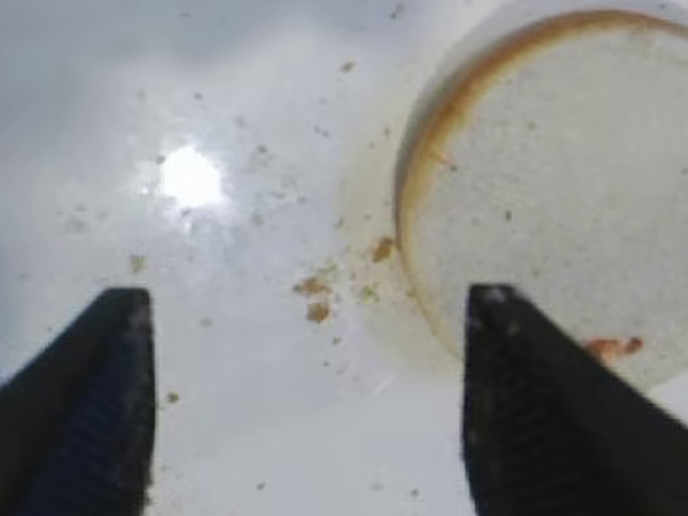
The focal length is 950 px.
Operator: Tell me the distance from the viewpoint to pixel <2, 196>.
a. 343 millimeters b. 200 millimeters
Robot: b
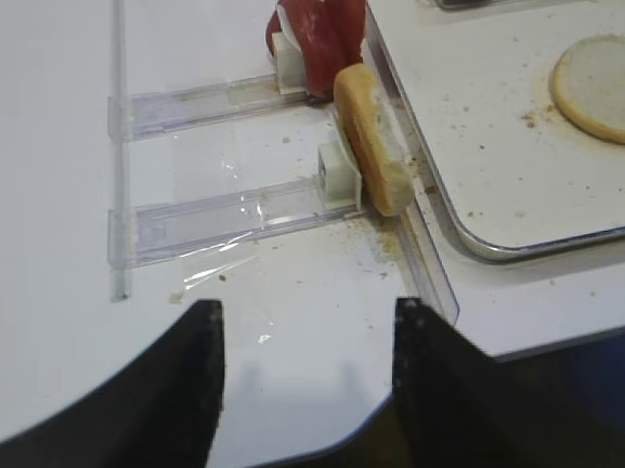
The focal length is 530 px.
Operator: Tell me the distance from the viewpoint to pixel <158, 259>.
a. 458 millimeters b. 319 millimeters
Robot: b
